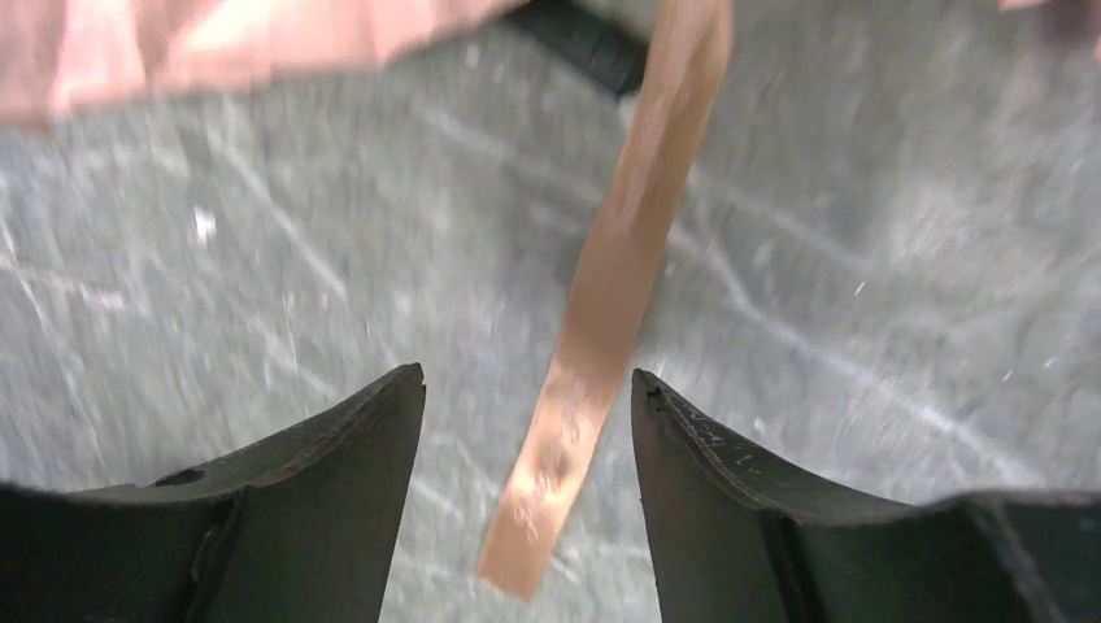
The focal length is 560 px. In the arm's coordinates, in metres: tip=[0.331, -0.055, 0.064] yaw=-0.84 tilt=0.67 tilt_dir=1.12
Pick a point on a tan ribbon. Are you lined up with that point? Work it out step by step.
Tan ribbon: at (617, 284)
Spot straight below the gripper: (576, 325)
Gap right in the image ≈ 0.014 m
Gap up in the image ≈ 0.016 m
Image right, in the arm's axes = (cos(yaw), sin(yaw)) = (cos(-0.84), sin(-0.84)) = (0.667, -0.745)
Image up, in the arm's axes = (-sin(yaw), cos(yaw)) = (0.745, 0.667)
Move = gap right × image right + gap up × image up = 0.014 × (0.667, -0.745) + 0.016 × (0.745, 0.667) = (0.021, 0.000) m
New position = tip + move = (0.331, -0.055) + (0.021, 0.000) = (0.352, -0.055) m
Length of the move = √(0.021² + 0.000²) = 0.021 m
Lined up (within 0.02 m)? 0.021 ≥ 0.02, so no
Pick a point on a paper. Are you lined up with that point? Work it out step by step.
Paper: at (94, 52)
Spot straight below the gripper: (576, 325)
Gap right in the image ≈ -0.105 m
Gap up in the image ≈ 0.081 m
Image right, in the arm's axes = (cos(yaw), sin(yaw)) = (cos(-0.84), sin(-0.84)) = (0.667, -0.745)
Image up, in the arm's axes = (-sin(yaw), cos(yaw)) = (0.745, 0.667)
Move = gap right × image right + gap up × image up = -0.105 × (0.667, -0.745) + 0.081 × (0.745, 0.667) = (-0.010, 0.132) m
New position = tip + move = (0.331, -0.055) + (-0.010, 0.132) = (0.321, 0.077) m
Length of the move = √((-0.010)² + 0.132²) = 0.132 m
Lined up (within 0.02 m)? 0.132 ≥ 0.02, so no
